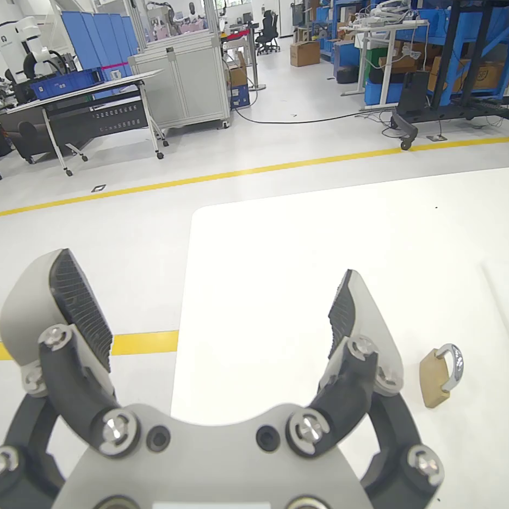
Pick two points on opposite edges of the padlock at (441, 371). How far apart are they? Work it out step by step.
Actual size ≈ 4.8 cm
Endpoints: (441, 346), (441, 402)
Size in the image = 402 − 346 = 56 px
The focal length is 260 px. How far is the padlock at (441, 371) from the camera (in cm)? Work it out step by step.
Depth = focal length × actual size ÷ size in the image = 260 × 4.8 ÷ 56 = 22.3 cm
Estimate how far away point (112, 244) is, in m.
1.790
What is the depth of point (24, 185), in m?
2.914
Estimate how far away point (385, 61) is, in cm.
266.7
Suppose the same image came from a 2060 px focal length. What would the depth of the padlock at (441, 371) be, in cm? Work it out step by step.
Depth = focal length × actual size ÷ size in the image = 2060 × 4.8 ÷ 56 = 176.6 cm
